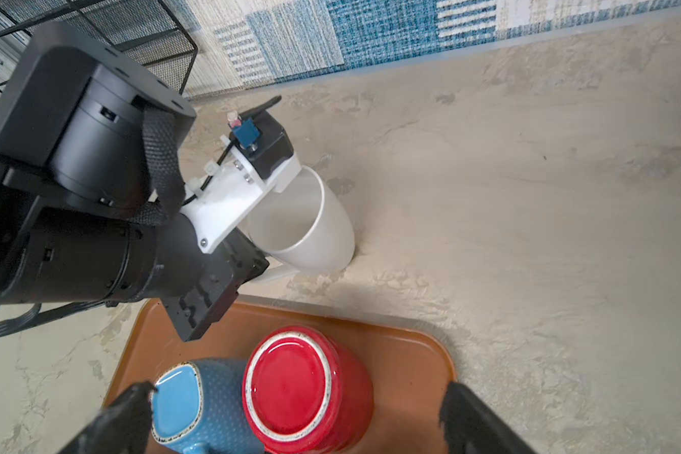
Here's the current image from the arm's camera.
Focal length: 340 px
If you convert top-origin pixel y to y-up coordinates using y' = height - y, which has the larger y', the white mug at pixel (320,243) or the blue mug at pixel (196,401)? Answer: the white mug
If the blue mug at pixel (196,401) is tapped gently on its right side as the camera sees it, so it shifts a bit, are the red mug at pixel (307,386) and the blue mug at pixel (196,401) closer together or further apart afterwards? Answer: further apart
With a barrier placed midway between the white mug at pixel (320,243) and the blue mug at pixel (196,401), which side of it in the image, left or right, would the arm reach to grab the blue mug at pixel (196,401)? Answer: left
